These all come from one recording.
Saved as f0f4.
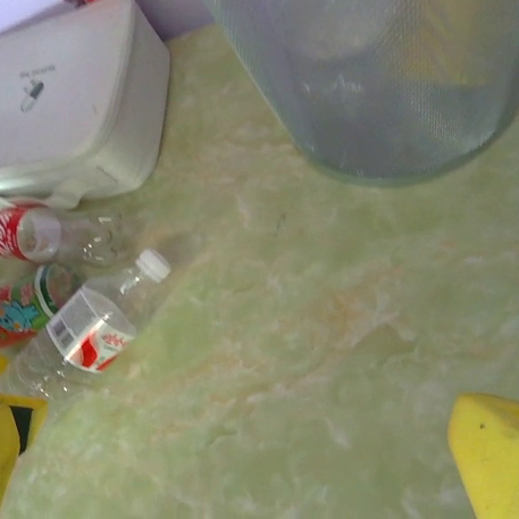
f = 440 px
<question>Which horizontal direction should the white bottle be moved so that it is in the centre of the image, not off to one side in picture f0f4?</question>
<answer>right</answer>
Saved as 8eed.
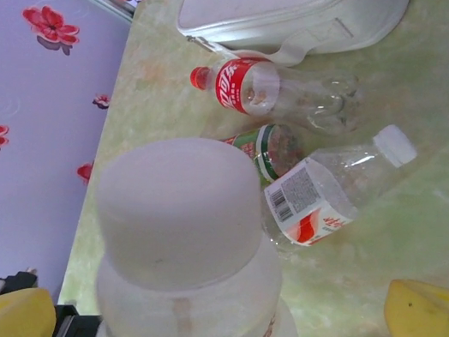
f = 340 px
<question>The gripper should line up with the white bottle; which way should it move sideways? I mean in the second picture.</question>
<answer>right</answer>
